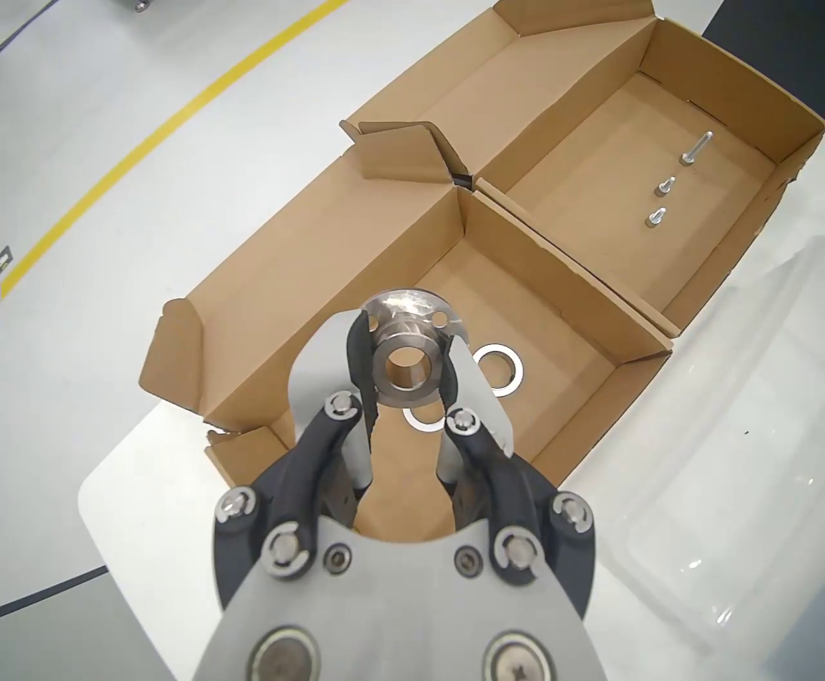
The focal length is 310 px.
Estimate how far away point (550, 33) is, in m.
0.39
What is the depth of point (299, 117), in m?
1.30
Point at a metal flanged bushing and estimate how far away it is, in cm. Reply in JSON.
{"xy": [414, 325], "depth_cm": 12.6}
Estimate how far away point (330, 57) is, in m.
1.36
